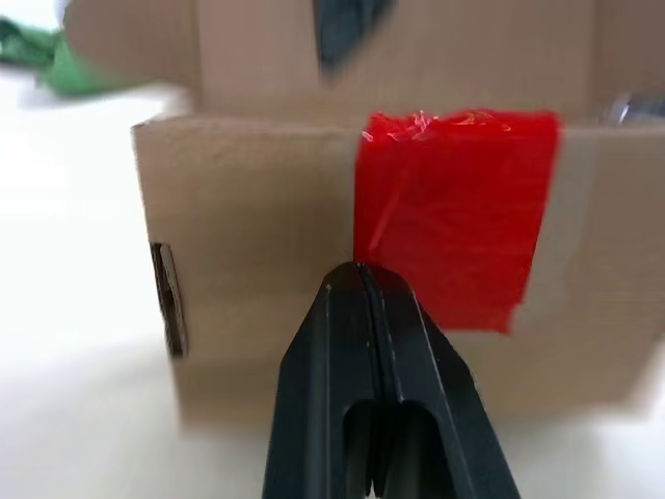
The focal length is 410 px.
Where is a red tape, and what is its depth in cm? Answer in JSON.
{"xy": [453, 207], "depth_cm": 9.2}
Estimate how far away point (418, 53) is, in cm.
14.4
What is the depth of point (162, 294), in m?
0.10
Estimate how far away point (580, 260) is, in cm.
10.0
